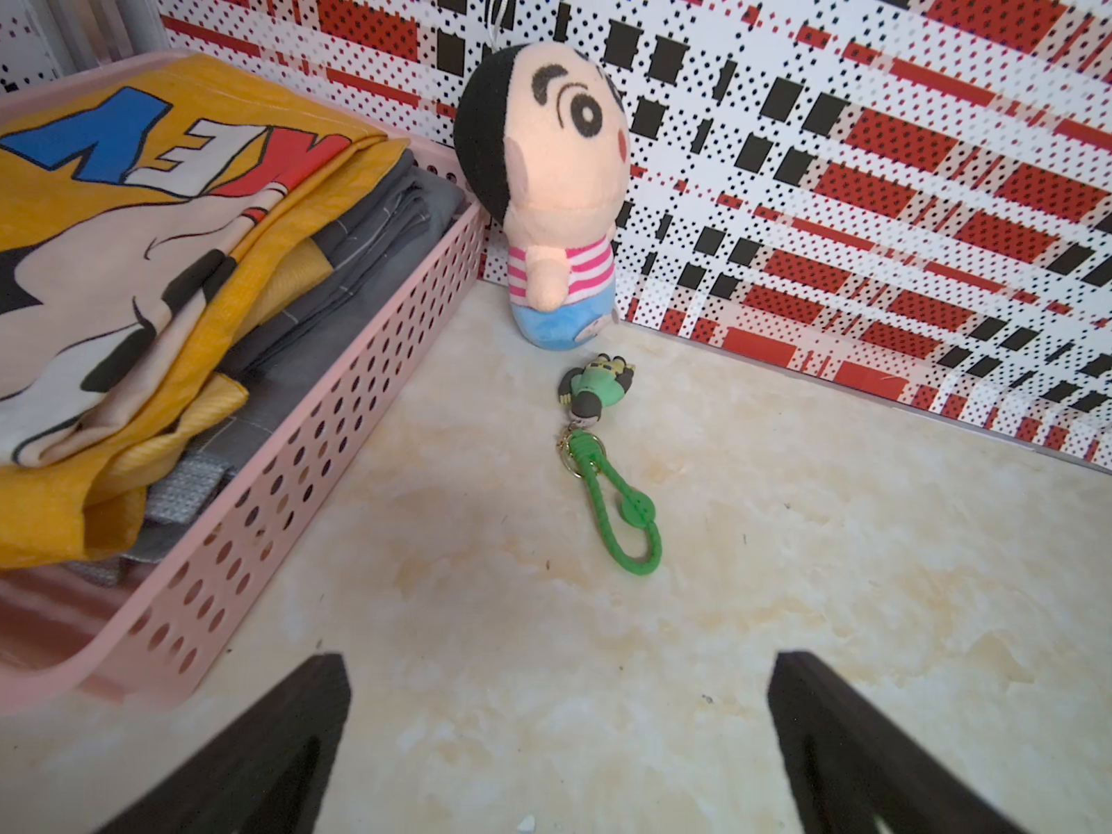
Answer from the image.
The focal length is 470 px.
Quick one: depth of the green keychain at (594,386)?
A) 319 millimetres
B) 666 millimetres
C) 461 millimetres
A
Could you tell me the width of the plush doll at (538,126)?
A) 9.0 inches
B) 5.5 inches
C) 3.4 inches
C
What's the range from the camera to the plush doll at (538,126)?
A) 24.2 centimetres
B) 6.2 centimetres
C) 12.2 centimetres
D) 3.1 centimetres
A
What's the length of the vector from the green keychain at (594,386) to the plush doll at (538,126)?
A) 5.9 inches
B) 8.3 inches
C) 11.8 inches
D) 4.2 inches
A
